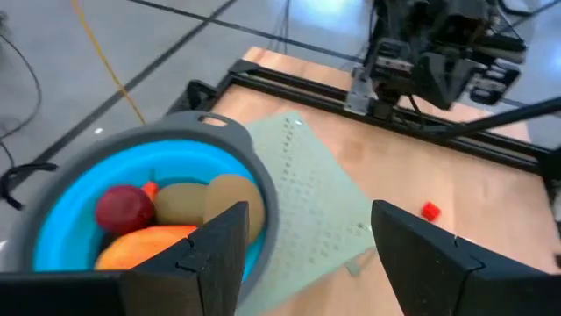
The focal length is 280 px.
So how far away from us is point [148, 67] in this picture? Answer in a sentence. Seen from the camera, point [148, 67] lies at a depth of 7.0 ft.
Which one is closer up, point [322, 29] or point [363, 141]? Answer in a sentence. In the depth comparison of point [322, 29] and point [363, 141], the closer one is point [363, 141].
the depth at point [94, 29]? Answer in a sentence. The photo places point [94, 29] at a depth of 7.9 ft.
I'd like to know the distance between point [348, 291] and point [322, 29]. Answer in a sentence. The estimated distance from point [322, 29] to point [348, 291] is 9.0 ft.
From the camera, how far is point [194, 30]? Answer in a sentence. The depth at point [194, 30] is 8.2 ft.
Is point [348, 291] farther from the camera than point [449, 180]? no
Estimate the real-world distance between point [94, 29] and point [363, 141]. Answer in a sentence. In the real scene, point [94, 29] and point [363, 141] are separated by 9.0 ft, point to point.
